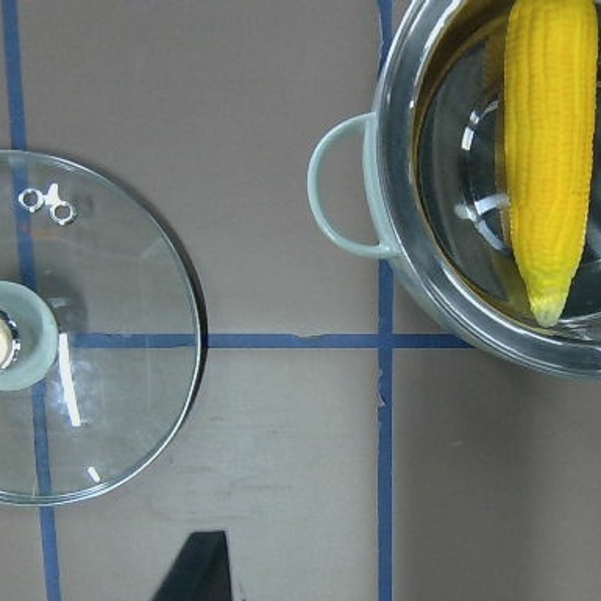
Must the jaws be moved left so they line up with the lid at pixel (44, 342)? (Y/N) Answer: Y
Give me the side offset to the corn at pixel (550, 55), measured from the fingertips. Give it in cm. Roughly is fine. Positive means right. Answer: +6
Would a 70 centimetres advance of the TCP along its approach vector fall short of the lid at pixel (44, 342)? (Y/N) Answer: N
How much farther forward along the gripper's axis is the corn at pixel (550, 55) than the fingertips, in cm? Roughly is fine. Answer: 27
